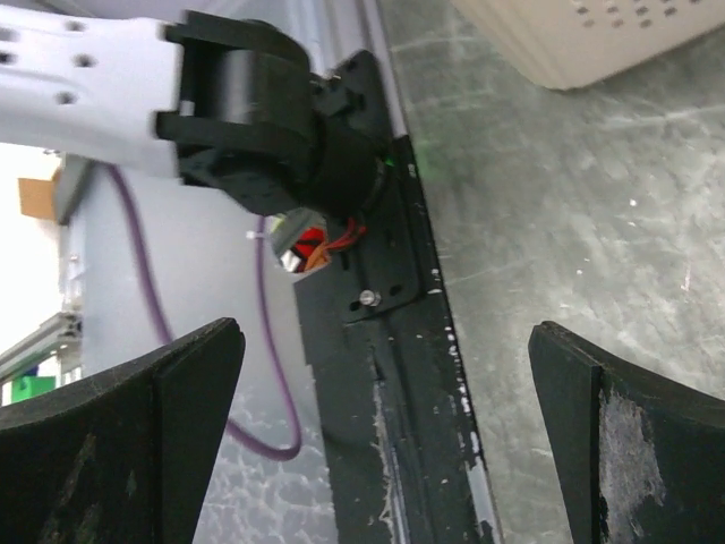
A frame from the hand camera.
I need the approach-axis distance from the fingertips to the black base rail at x=392, y=374. In cm, please. Use a full sentence.
To be level with the black base rail at x=392, y=374, the gripper must still advance 7 centimeters.
